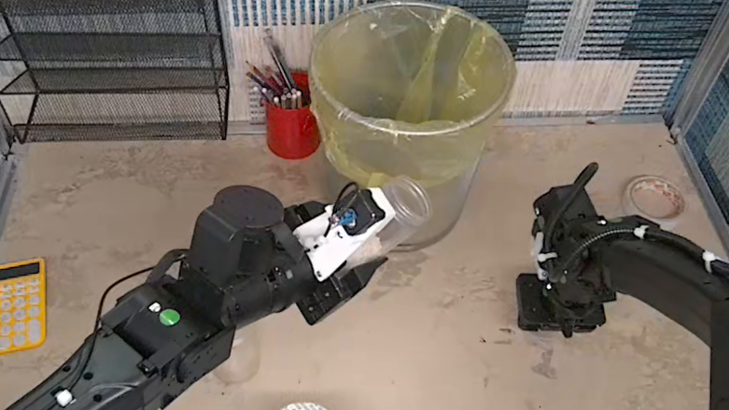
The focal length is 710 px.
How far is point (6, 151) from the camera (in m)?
1.243
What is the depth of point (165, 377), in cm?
51.9
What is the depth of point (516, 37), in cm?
114.9
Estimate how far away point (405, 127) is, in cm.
83.4
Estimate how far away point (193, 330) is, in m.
0.540
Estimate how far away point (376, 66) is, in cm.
103.4
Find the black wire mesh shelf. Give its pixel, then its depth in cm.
(82, 35), 112.3 cm
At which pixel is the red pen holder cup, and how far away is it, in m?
(293, 137), 1.178 m
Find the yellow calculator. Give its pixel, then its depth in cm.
(15, 296), 100.9 cm
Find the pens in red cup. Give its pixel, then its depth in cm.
(286, 92), 104.5 cm
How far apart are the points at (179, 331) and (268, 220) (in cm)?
10.8
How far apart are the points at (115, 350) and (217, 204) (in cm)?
13.3
